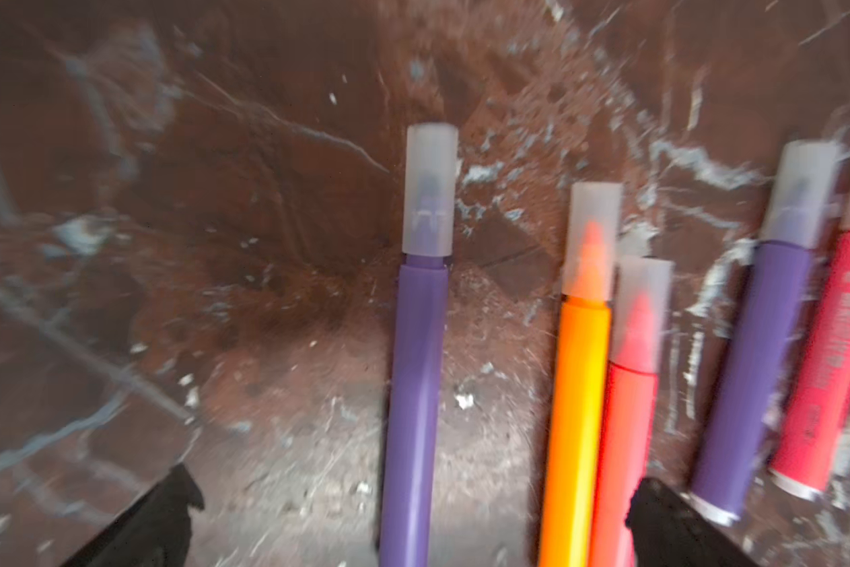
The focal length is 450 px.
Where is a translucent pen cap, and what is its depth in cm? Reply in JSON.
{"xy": [431, 138], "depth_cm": 13.7}
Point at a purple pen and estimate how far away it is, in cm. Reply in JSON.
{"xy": [807, 169], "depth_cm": 16.6}
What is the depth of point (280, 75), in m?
0.13
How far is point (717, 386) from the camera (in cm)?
17.7
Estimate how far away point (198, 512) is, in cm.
13.7
